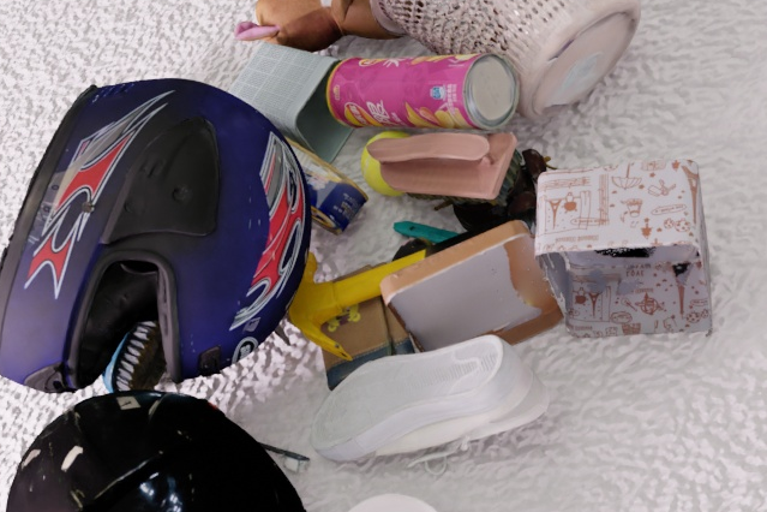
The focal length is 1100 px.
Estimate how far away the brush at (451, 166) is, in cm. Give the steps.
Edges: (366, 149), (515, 152)
True size across the line of sight ≈ 13.7 cm
Size in the image = √((515 - 366)² + (152 - 149)²) = 149 px
Depth = focal length × true size / size in the image = 1100 × 13.7 / 149 = 101.1 cm
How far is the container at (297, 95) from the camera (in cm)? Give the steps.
Edges: (248, 61), (352, 130)
True size across the line of sight ≈ 13.3 cm
Size in the image = √((352 - 248)² + (130 - 61)²) = 125 px
Depth = focal length × true size / size in the image = 1100 × 13.3 / 125 = 117.0 cm
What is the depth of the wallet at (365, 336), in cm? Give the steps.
Edges: (326, 385), (416, 345)
True size across the line of sight ≈ 9.6 cm
Size in the image = √((416 - 326)² + (385 - 345)²) = 98 px
Depth = focal length × true size / size in the image = 1100 × 9.6 / 98 = 107.8 cm
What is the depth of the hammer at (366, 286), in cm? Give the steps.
Edges: (288, 320), (547, 285)
True size across the line of sight ≈ 24.4 cm
Size in the image = √((547 - 288)² + (320 - 285)²) = 261 px
Depth = focal length × true size / size in the image = 1100 × 24.4 / 261 = 102.8 cm
